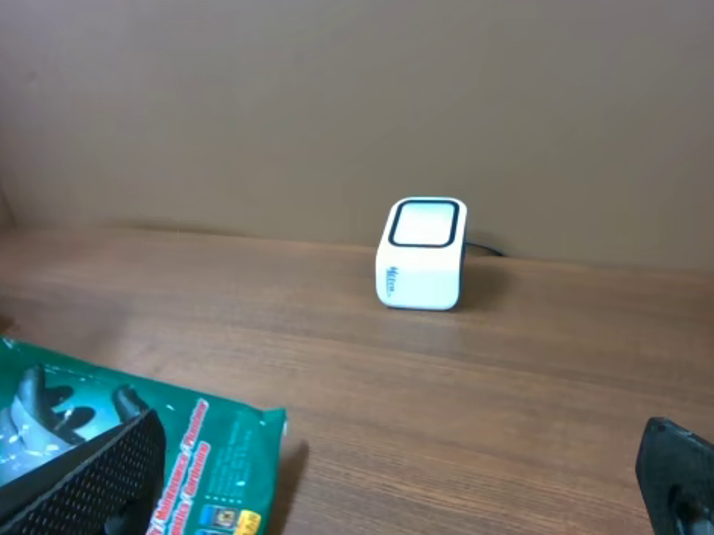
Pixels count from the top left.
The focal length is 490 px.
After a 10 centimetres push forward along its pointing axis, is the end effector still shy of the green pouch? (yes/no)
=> yes
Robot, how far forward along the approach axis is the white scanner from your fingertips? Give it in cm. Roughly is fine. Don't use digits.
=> forty-one centimetres
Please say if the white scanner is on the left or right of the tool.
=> right
